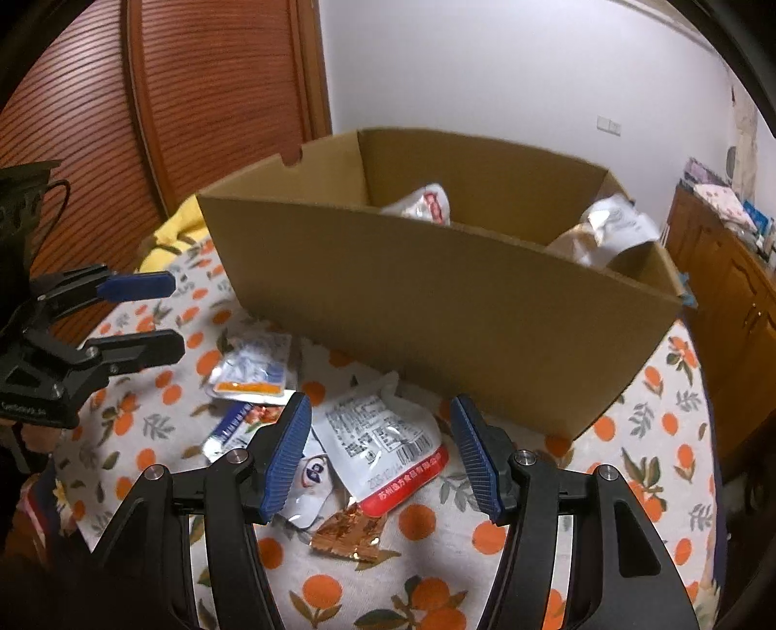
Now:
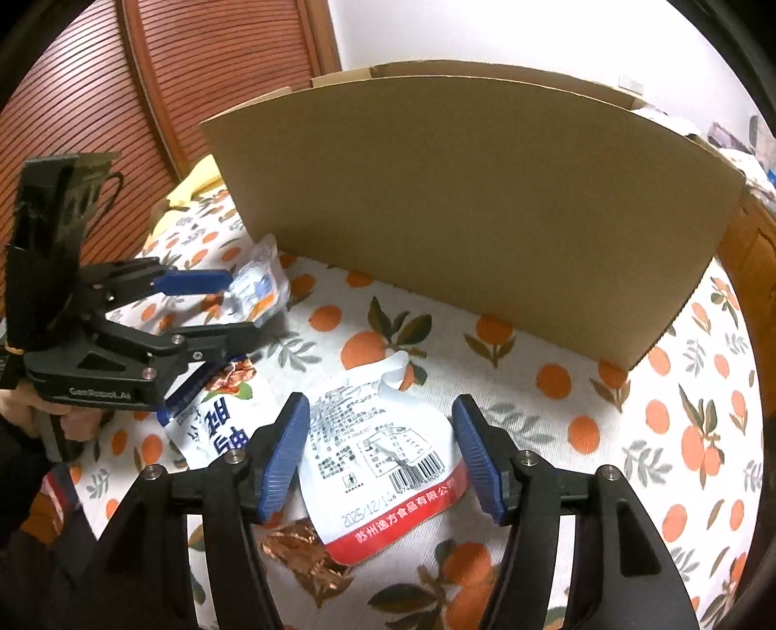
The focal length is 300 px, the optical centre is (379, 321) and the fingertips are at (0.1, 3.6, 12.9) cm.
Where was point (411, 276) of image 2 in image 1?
[385, 357]
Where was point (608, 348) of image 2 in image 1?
[556, 423]
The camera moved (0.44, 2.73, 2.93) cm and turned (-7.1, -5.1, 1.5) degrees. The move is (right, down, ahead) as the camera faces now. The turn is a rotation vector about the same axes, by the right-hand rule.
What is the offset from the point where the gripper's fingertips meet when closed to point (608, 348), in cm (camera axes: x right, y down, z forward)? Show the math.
In image 1: (556, 423)
Lens distortion: too large to triangulate
Estimated depth ≈ 11.6 cm
Right of the camera ≈ 11.4 cm
Down from the camera ≈ 1.4 cm
Offset = (right, down, depth) - fingertips = (11.4, 1.4, 11.6) - (0.1, 3.6, 12.9) = (11.3, -2.2, -1.3) cm
If I closed now, would that point be between the fingertips? no
